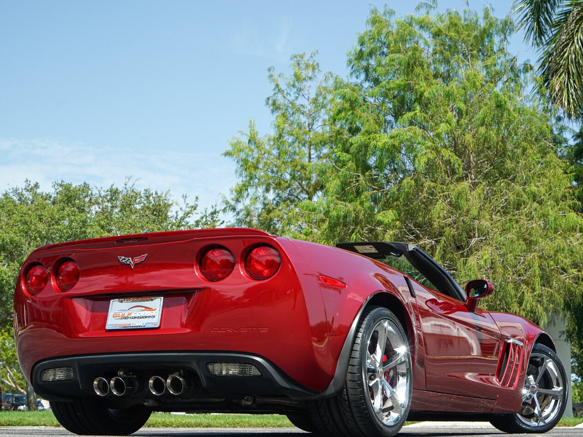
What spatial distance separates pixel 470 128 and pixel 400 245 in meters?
15.5

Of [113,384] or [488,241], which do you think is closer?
[113,384]

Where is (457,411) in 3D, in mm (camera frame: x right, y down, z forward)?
(1062, 1235, 4850)

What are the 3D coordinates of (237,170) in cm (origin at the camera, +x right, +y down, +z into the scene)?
(-214, -191, 2983)

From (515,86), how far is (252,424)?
13.5 meters

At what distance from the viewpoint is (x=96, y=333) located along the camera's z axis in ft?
12.5

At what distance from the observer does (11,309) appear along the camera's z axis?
3244cm

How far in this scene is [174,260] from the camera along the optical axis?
3778mm

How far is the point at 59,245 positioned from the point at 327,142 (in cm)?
2107

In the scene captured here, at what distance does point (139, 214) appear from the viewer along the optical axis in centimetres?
3791

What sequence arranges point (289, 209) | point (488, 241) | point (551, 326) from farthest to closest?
point (289, 209)
point (551, 326)
point (488, 241)

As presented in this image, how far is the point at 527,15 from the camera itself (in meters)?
18.4

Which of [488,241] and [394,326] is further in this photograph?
[488,241]

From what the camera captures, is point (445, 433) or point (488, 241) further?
point (488, 241)

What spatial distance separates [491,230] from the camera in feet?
59.5

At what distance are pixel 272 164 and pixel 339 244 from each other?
81.8ft

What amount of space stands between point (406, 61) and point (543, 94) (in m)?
3.83

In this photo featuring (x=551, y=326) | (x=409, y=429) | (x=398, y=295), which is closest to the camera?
(x=398, y=295)

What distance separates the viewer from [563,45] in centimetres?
1731

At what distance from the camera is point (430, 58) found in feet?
70.6

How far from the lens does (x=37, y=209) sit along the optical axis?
3594 centimetres

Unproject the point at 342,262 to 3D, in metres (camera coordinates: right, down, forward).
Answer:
(0.27, 0.23, 3.96)

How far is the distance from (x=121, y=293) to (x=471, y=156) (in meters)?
17.1
